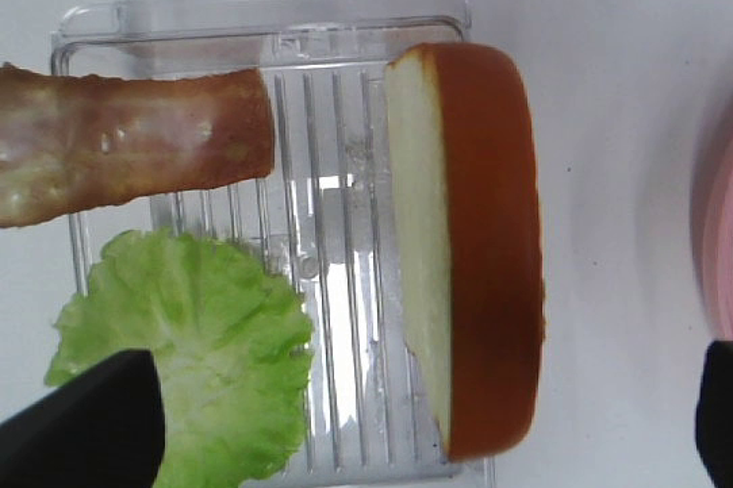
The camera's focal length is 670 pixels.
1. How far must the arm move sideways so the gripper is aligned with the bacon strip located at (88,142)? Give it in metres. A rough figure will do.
left: 0.11 metres
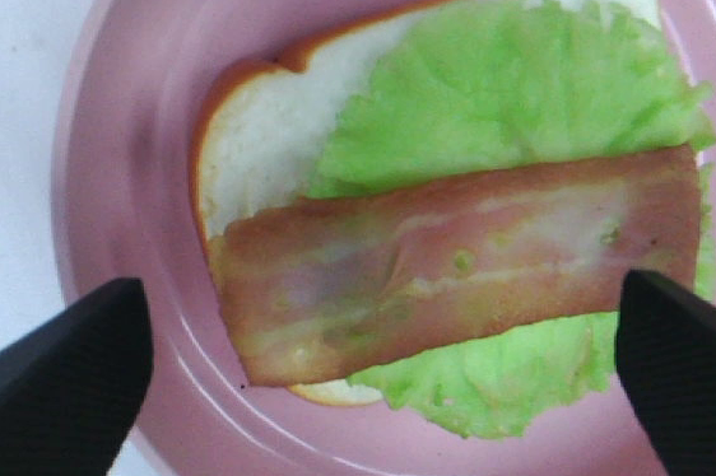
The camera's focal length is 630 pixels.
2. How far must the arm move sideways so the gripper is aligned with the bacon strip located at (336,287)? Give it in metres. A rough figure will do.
left: 0.01 metres
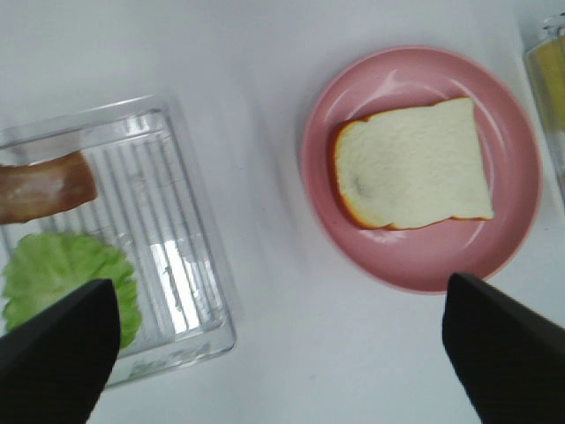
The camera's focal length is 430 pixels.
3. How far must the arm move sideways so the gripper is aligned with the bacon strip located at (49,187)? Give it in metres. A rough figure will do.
left: 0.18 metres
